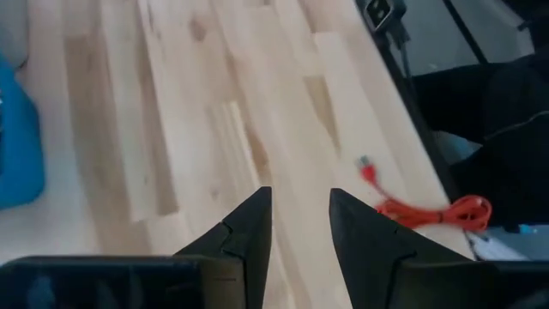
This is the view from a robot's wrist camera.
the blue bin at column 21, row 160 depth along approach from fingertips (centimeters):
13
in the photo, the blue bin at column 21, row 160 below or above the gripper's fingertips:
above
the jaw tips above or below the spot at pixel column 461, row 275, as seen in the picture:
above
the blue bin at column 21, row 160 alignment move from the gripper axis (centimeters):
24 to the left, 3 down
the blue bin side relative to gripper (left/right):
left
